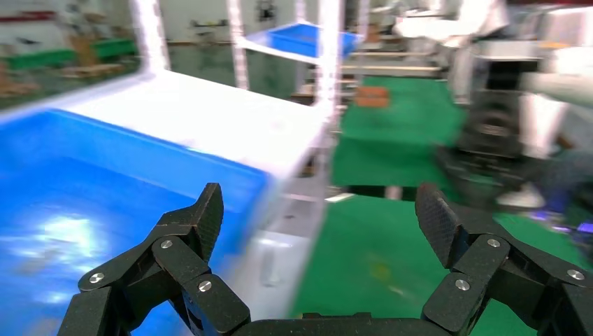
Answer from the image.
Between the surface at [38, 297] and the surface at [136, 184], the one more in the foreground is the surface at [38, 297].
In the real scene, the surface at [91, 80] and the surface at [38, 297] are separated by 612.2cm, point to point.
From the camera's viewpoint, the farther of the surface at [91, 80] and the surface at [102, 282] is the surface at [91, 80].
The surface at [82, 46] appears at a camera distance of 495.5cm.
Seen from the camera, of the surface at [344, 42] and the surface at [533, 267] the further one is the surface at [344, 42].
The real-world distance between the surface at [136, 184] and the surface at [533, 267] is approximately 44.0cm.
